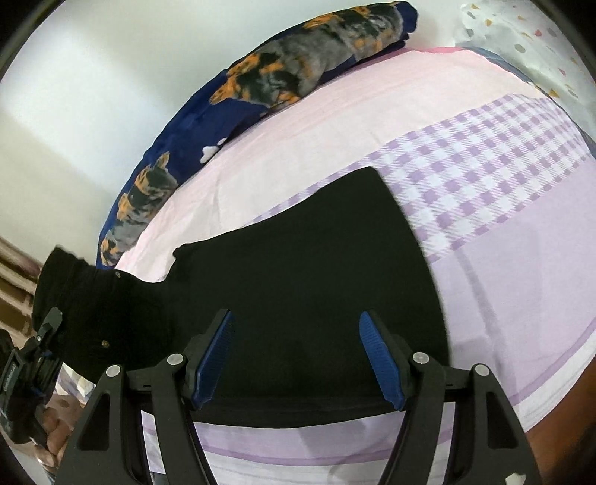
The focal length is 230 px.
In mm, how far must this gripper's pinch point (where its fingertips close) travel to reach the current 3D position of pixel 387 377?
67

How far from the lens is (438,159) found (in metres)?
0.18

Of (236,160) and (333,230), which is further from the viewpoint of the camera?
(236,160)

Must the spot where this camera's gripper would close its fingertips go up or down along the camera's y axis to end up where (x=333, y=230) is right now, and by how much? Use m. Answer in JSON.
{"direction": "up", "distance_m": 0.056}

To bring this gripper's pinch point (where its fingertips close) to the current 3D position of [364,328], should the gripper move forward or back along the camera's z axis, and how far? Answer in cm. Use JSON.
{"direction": "back", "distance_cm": 2.5}

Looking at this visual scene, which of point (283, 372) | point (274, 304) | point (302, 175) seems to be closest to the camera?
point (283, 372)

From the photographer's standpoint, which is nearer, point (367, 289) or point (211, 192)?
point (367, 289)

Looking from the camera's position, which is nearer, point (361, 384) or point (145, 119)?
point (361, 384)

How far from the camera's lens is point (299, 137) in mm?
303

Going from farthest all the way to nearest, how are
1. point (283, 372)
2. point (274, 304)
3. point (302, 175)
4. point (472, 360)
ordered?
point (302, 175) → point (274, 304) → point (283, 372) → point (472, 360)

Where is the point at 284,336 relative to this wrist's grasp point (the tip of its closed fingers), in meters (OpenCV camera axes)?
(-0.010, 0.029, 0.044)

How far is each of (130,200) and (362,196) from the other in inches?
20.20

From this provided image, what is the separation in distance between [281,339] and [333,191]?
13.8 centimetres

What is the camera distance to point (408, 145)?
0.20 m

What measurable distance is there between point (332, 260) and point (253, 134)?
0.32 meters

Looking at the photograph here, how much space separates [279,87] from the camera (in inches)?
13.08

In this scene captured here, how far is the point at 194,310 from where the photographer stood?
0.796ft

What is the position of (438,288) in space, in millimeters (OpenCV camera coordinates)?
(104, 26, 143)

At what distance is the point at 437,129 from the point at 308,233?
18.8cm

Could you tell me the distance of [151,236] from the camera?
1.461 feet

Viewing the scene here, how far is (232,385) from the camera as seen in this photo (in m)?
0.17

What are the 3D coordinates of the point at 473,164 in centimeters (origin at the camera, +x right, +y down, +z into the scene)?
(16.8, -8.4, 15.8)

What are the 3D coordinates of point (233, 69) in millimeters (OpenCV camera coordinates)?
(-112, -328, 302)

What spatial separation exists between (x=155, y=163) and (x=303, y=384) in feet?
1.59

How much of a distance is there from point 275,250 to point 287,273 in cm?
3.0

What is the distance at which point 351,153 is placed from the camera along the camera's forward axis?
24.0cm

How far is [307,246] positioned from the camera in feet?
0.66
